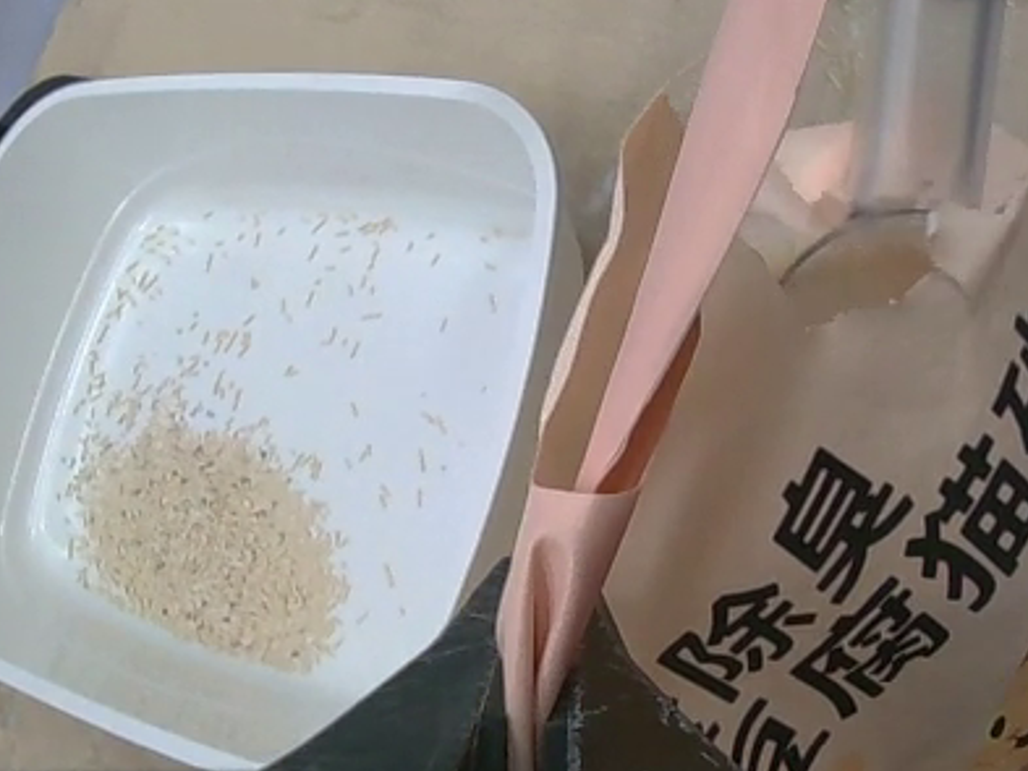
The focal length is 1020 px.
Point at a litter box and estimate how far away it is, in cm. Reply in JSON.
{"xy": [357, 226], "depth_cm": 50.6}
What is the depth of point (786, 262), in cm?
16.6
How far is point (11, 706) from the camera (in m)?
0.527
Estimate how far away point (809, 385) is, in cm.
16.0
